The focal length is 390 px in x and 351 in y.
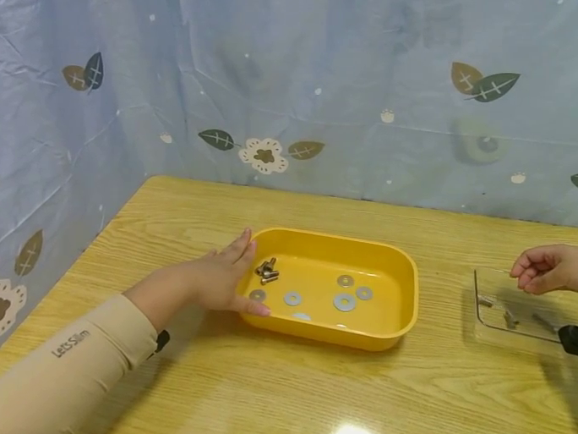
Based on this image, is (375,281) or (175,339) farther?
(375,281)

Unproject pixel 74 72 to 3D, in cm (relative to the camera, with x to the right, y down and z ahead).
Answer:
(-30.1, -22.5, 54.8)

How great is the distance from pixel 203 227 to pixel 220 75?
0.284m

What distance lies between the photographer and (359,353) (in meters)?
0.516

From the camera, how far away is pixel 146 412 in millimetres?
465

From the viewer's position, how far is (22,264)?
0.521 meters

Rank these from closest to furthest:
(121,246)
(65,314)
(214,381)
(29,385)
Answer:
(29,385)
(214,381)
(65,314)
(121,246)

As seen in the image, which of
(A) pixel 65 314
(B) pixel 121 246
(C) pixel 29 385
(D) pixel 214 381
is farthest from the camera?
(B) pixel 121 246

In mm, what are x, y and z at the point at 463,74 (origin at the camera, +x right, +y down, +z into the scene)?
(240, -216, 524)

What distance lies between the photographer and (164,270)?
435 millimetres

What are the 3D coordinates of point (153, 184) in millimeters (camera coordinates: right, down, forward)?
(-267, -72, 784)

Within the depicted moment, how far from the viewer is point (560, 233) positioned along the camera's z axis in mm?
681

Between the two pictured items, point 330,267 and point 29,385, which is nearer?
point 29,385

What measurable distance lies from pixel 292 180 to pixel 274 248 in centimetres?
18.0

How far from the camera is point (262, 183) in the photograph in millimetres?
774

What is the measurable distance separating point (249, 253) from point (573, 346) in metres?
0.403

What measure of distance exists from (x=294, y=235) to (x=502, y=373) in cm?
34.3

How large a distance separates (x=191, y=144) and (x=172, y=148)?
48 mm

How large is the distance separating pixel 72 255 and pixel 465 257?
620 mm

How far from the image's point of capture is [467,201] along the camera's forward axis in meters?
0.702

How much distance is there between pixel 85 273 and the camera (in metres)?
0.619

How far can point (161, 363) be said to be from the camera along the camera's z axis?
51.3cm

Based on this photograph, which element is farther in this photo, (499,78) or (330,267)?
(330,267)
